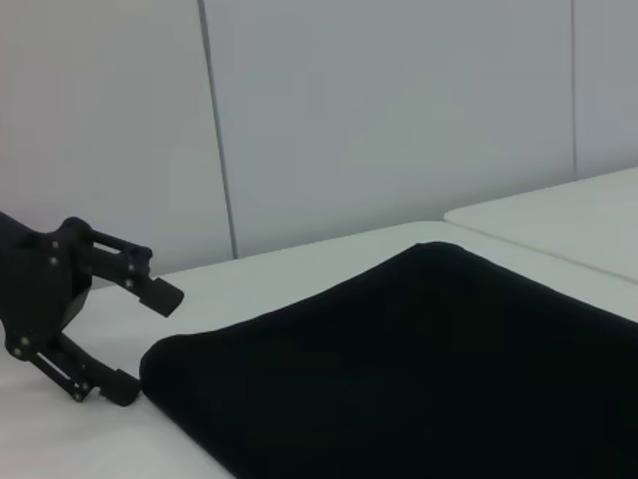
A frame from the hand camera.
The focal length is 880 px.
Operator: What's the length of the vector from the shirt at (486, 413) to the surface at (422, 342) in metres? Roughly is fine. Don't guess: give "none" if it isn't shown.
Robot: approximately 0.10 meters
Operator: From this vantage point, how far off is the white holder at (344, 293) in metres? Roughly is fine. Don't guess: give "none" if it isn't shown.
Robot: none
